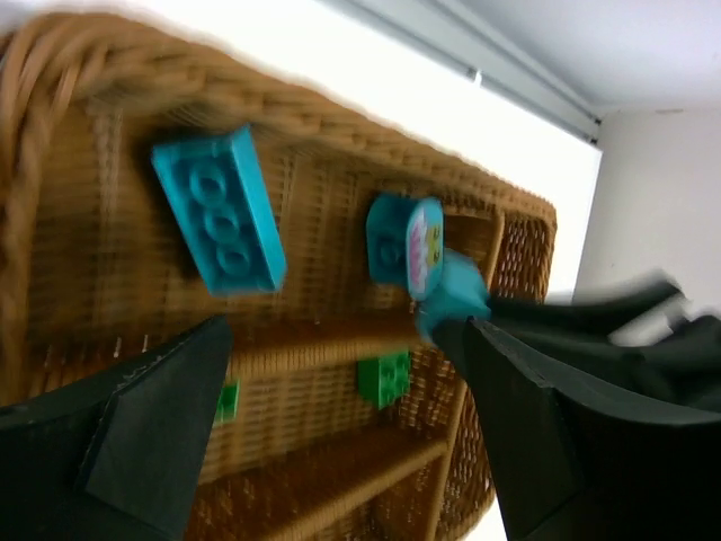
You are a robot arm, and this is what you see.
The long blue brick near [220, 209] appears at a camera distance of 16 cm.
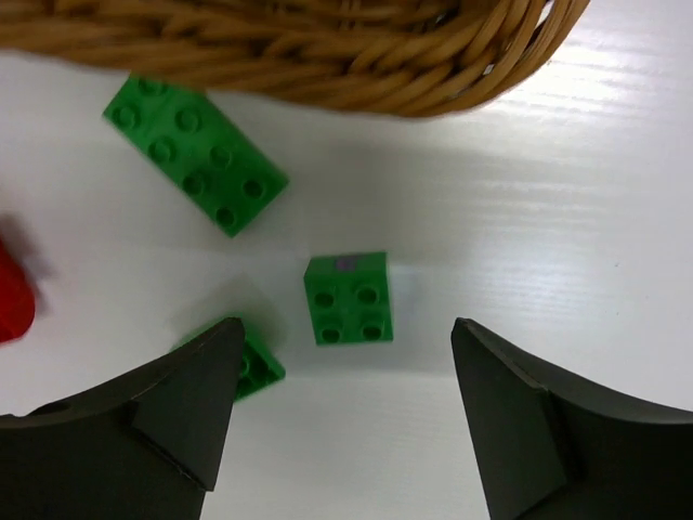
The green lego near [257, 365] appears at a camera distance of 18 cm.
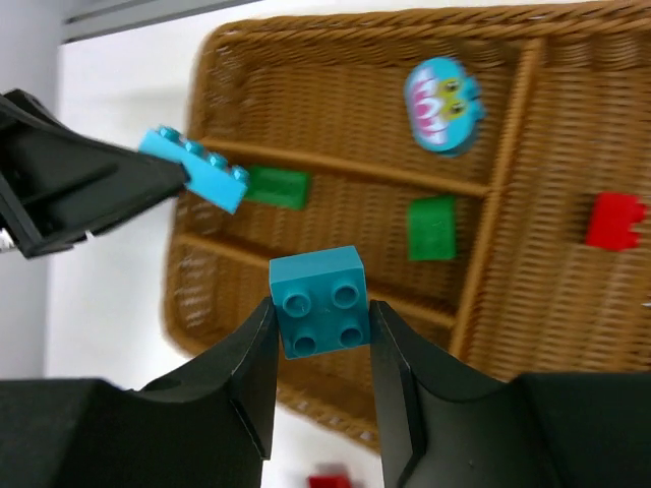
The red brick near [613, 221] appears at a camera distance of 22 cm.
